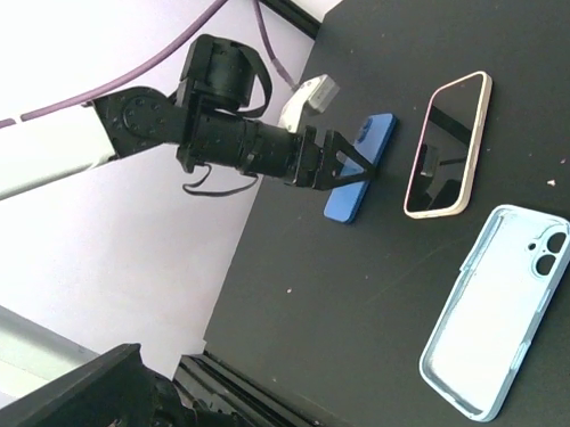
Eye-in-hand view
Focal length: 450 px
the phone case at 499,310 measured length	6.0 in.
